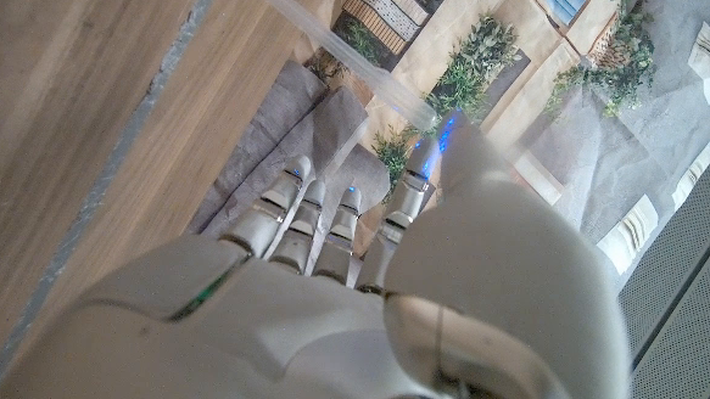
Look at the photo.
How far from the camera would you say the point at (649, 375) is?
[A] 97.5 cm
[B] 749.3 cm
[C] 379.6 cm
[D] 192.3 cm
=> A
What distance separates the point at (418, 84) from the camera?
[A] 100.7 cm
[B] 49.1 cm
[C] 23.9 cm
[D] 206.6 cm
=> B
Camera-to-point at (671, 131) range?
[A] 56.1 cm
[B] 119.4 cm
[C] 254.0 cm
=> A
